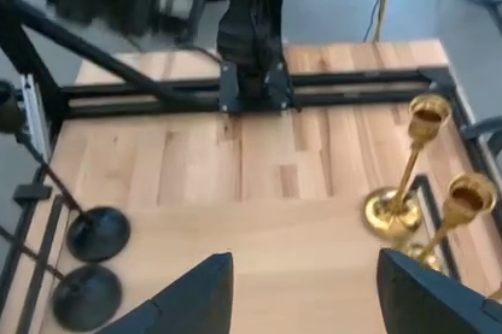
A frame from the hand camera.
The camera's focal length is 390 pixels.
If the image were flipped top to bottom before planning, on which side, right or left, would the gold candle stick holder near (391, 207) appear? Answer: right
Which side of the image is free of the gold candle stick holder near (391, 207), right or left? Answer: left
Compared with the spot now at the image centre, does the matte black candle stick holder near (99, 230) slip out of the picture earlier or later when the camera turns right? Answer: earlier
